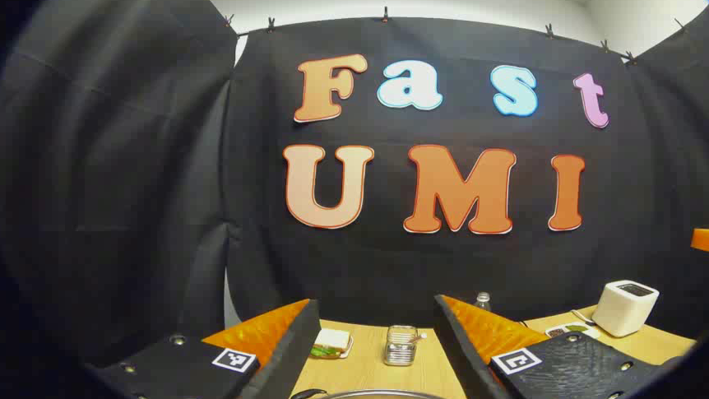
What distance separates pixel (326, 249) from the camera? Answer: About 90.5 centimetres.
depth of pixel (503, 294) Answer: It's about 71.2 centimetres away.
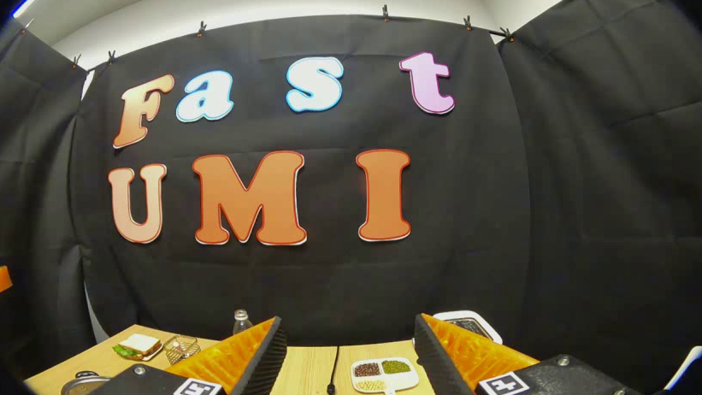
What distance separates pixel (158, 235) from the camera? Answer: About 77.0 centimetres.
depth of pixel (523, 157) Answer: It's about 85.0 centimetres away.
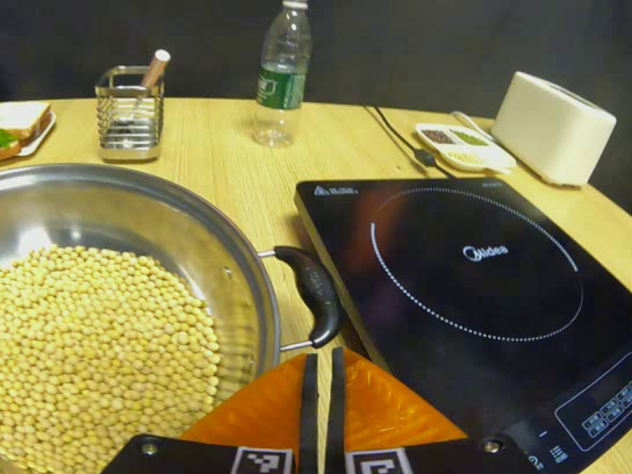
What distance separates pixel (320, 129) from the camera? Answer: About 54.3 centimetres.
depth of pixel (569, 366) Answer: It's about 20.3 centimetres away.
